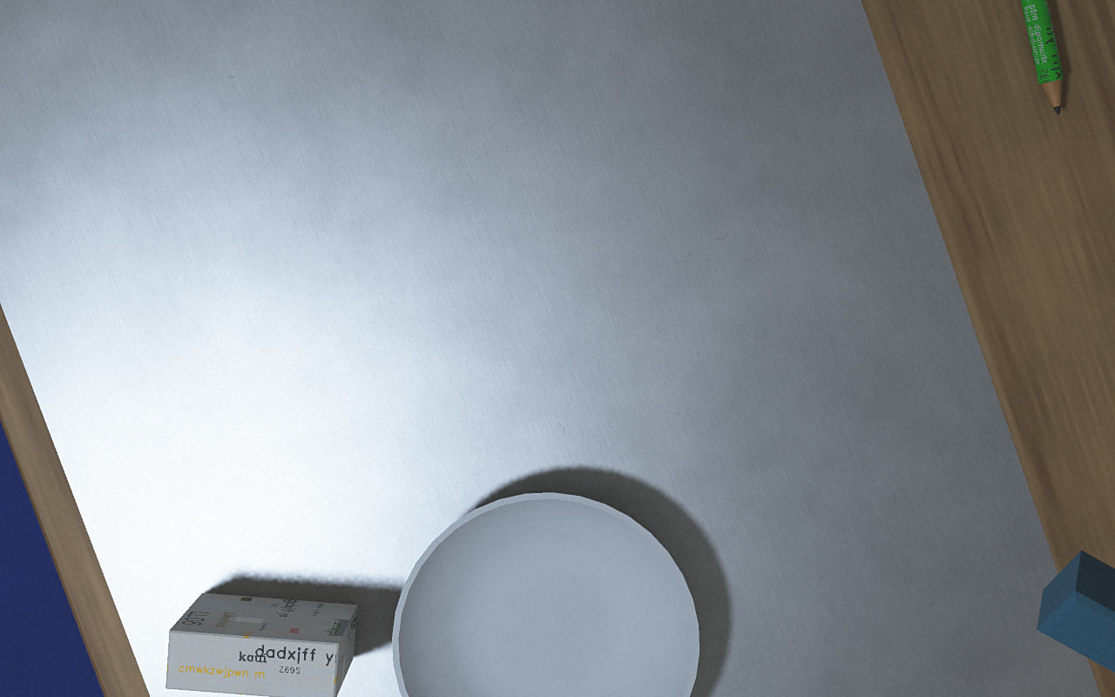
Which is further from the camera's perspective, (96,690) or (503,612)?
(96,690)

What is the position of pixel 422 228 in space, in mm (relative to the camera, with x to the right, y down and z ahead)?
(-63, -56, 950)

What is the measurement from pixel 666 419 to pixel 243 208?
223 millimetres

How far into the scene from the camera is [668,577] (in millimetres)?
934

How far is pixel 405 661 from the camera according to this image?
3.062 ft

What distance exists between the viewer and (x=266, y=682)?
88.0cm

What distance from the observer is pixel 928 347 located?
955 mm

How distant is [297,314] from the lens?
3.125 ft

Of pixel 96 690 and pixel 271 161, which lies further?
pixel 96 690

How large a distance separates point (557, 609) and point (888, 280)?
0.221 metres

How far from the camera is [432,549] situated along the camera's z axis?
924 millimetres

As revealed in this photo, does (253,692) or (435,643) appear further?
(435,643)

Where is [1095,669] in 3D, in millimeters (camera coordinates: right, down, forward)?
(258, 154, 967)

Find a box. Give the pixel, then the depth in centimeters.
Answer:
(261,646), 87.9 centimeters

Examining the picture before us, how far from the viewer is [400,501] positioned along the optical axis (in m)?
0.960

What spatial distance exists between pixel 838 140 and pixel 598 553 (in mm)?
225

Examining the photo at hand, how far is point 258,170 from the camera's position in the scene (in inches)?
37.30

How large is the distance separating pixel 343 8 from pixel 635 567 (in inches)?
11.63
